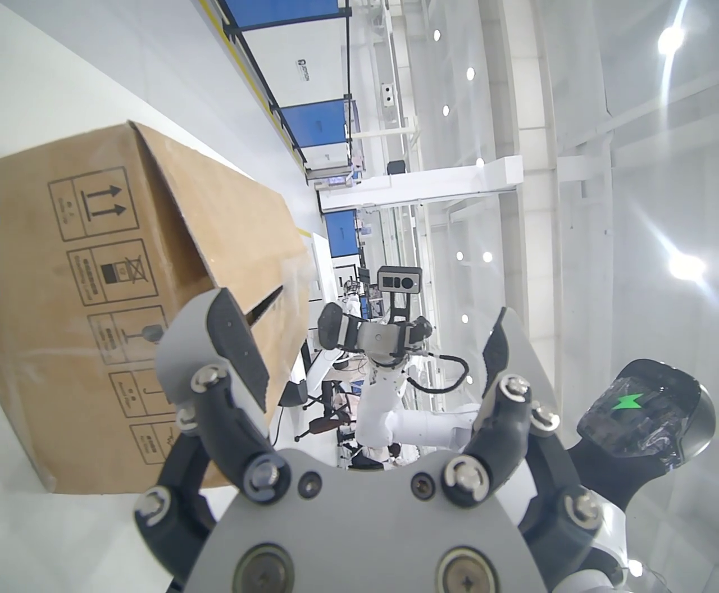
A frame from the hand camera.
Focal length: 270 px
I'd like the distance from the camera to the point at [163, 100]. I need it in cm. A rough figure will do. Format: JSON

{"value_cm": 136}

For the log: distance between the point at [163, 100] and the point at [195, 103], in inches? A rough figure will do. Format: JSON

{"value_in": 16}

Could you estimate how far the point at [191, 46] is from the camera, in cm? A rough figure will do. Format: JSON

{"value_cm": 168}

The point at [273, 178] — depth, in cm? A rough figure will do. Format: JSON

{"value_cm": 328}

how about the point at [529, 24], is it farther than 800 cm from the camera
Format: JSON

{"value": false}

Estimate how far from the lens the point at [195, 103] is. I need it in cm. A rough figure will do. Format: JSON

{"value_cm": 170}

